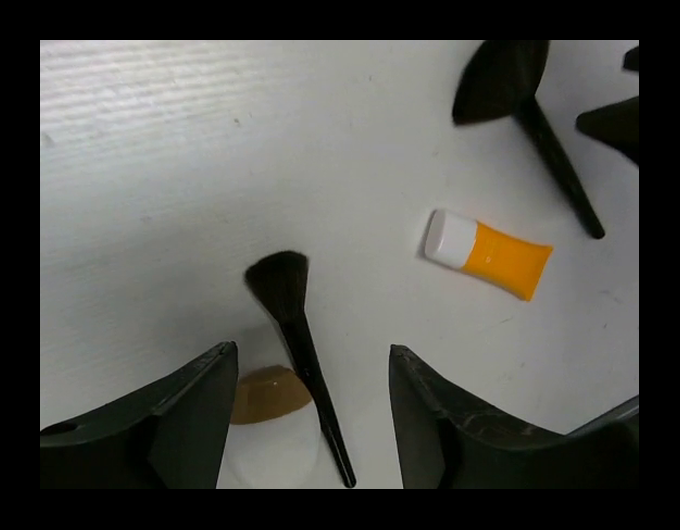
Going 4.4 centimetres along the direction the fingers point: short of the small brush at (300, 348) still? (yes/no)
Yes.
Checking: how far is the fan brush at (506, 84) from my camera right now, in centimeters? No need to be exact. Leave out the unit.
27
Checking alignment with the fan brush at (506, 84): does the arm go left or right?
right
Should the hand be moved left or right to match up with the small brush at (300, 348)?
left
